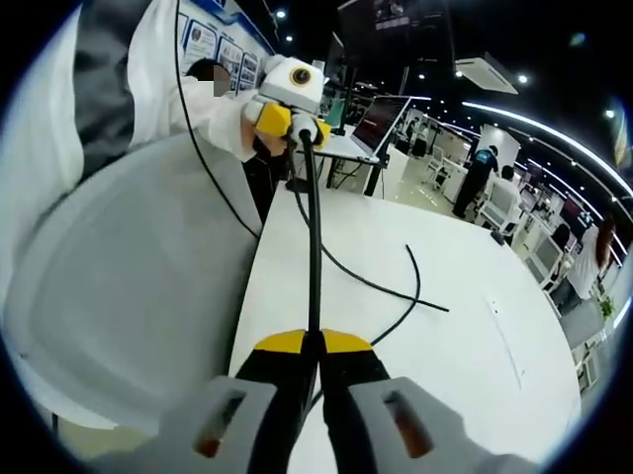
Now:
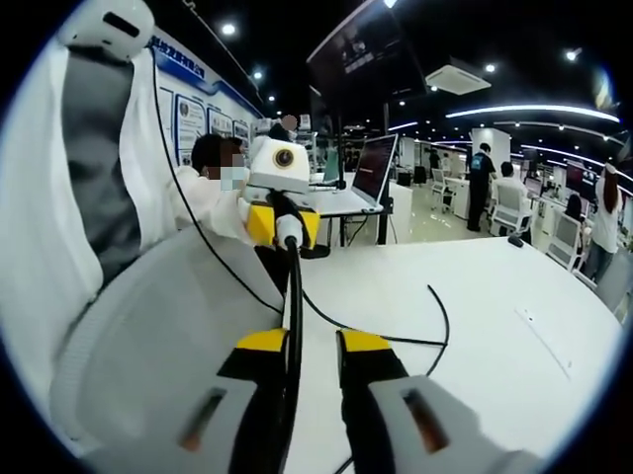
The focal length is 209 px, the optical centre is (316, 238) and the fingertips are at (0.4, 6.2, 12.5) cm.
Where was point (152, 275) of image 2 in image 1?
[137, 174]
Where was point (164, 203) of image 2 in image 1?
[163, 107]
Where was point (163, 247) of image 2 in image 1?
[154, 148]
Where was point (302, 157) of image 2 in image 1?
[318, 81]
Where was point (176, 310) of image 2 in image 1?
[154, 216]
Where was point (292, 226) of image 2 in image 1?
[308, 122]
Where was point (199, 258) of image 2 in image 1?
[188, 166]
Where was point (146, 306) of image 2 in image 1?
[124, 207]
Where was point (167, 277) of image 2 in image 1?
[152, 180]
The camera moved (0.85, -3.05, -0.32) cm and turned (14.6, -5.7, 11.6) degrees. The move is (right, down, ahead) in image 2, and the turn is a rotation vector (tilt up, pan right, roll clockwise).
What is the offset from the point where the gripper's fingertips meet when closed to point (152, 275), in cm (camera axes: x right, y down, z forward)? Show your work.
Match in image 1: (137, 174)
Lens distortion: too large to triangulate
Estimated depth ≈ 18.8 cm
Right of the camera ≈ -19.4 cm
Down from the camera ≈ 4.4 cm
From the fingertips = (right, down, depth) − fingertips = (-19.4, 4.4, 18.8) − (0.4, 6.2, 12.5) = (-19.8, -1.8, 6.3) cm
Would the fingertips close on that exact spot? no
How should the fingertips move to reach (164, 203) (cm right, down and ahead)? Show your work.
Match in image 1: (163, 107)
Lens distortion: too large to triangulate
Estimated depth ≈ 23.5 cm
Right of the camera ≈ -21.4 cm
Down from the camera ≈ -4.8 cm
From the fingertips = (right, down, depth) − fingertips = (-21.4, -4.8, 23.5) − (0.4, 6.2, 12.5) = (-21.8, -11.0, 11.0) cm
Would the fingertips close on that exact spot? no
